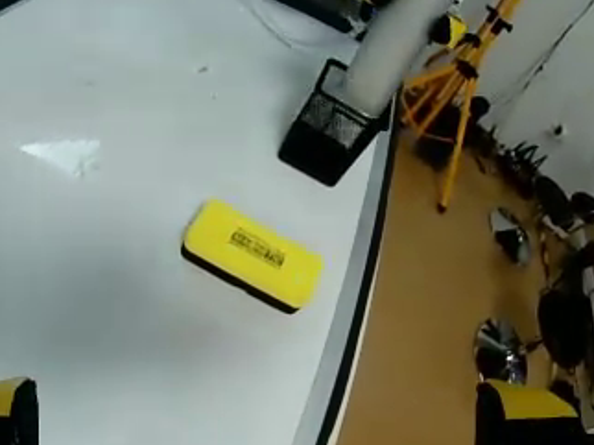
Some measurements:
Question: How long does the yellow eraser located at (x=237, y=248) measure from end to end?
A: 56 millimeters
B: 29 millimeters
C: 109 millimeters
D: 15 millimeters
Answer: C

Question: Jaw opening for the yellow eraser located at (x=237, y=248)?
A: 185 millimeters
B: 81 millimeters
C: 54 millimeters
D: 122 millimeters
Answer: C

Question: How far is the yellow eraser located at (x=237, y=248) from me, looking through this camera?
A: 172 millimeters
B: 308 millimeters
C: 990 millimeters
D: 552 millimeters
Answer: B

